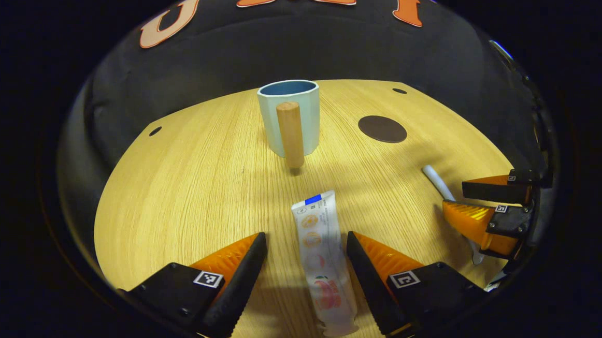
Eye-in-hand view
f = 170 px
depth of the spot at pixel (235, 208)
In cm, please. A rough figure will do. ~19 cm.
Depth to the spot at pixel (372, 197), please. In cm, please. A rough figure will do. ~18 cm.
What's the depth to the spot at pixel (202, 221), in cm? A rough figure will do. ~18 cm.
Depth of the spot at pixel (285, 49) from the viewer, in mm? ~434 mm.
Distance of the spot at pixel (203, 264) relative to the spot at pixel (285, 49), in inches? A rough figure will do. ~26 in.
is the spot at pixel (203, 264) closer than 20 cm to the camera Yes.
